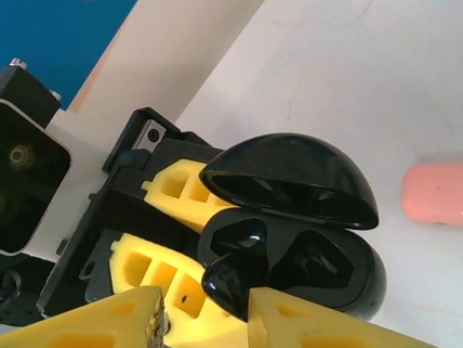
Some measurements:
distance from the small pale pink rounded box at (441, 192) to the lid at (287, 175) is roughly 247 millimetres
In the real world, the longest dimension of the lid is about 39 millimetres.
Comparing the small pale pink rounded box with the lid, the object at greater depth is the small pale pink rounded box.
